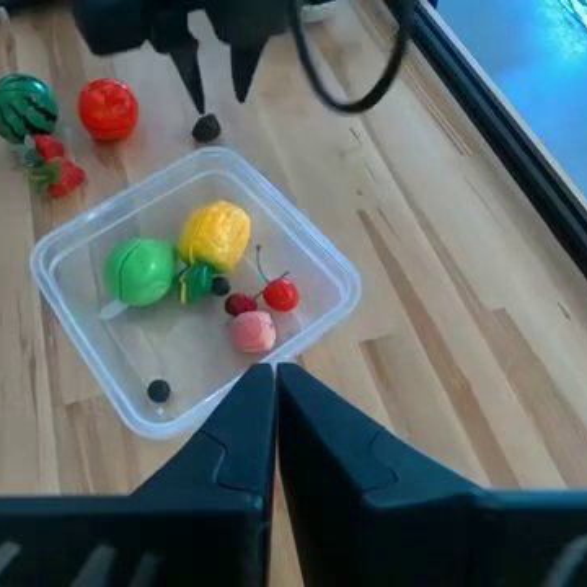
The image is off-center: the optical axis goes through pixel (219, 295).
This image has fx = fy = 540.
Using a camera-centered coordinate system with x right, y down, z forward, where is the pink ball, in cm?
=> (1.9, 2.5, 37.4)
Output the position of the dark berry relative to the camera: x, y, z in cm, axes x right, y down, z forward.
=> (-4.6, 6.6, 36.6)
